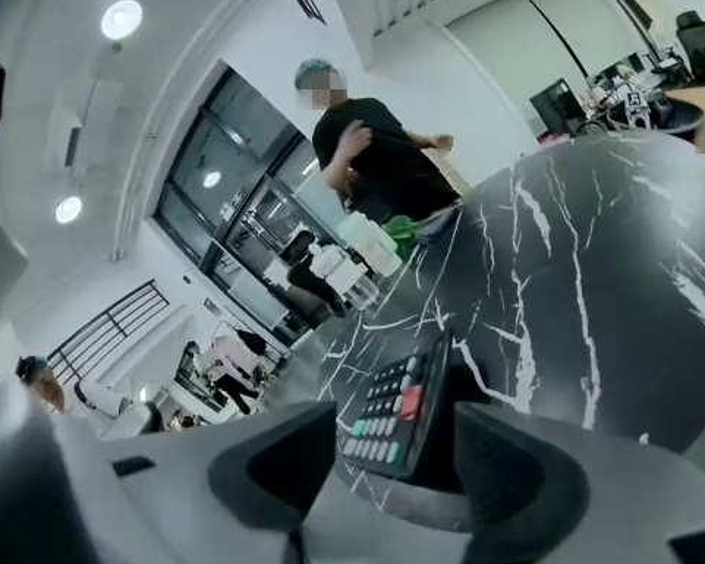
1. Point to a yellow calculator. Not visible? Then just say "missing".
missing
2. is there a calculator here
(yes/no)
Yes.
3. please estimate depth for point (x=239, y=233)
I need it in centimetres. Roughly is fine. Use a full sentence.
The camera sees point (x=239, y=233) at a depth of 376 centimetres.
